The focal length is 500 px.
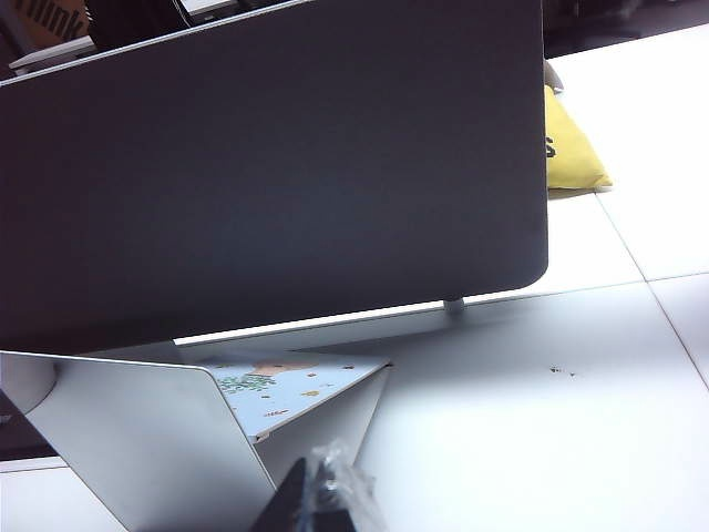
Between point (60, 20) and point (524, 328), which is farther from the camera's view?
point (60, 20)

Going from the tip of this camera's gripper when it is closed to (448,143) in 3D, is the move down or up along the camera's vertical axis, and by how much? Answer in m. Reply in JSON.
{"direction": "up", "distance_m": 0.139}

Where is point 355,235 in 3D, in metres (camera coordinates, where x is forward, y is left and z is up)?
(0.498, 0.006, 0.029)

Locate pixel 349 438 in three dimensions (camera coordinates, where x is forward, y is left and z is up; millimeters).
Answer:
(473, 11, -163)

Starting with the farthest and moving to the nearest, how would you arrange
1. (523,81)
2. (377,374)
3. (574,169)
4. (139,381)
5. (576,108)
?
1. (576,108)
2. (574,169)
3. (377,374)
4. (523,81)
5. (139,381)

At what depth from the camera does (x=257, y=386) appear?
0.434 meters

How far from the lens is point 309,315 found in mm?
576

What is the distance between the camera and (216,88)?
1.345ft

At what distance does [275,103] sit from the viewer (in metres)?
0.414

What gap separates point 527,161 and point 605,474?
0.860 ft

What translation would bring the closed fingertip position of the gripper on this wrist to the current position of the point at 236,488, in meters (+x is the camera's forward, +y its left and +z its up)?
(0.243, 0.074, -0.112)

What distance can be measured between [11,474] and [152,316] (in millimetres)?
225

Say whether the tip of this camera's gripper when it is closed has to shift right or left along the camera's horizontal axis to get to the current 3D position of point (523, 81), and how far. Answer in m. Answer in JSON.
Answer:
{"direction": "right", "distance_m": 0.133}

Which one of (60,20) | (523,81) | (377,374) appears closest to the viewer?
(523,81)

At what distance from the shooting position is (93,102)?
426 mm

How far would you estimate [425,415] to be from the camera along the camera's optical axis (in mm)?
484

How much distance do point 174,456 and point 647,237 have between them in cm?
55.6

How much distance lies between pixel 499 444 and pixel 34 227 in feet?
1.632

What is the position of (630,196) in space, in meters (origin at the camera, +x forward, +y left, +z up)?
(0.668, -0.356, 0.089)

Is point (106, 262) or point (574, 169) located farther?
point (574, 169)

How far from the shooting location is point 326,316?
57.8cm

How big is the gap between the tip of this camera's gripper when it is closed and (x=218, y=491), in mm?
296

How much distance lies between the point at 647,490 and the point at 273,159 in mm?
402

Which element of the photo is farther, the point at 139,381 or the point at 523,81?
the point at 523,81

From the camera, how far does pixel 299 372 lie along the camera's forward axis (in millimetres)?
480

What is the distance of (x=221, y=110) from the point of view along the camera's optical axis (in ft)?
1.384

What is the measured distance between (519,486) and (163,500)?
0.281m
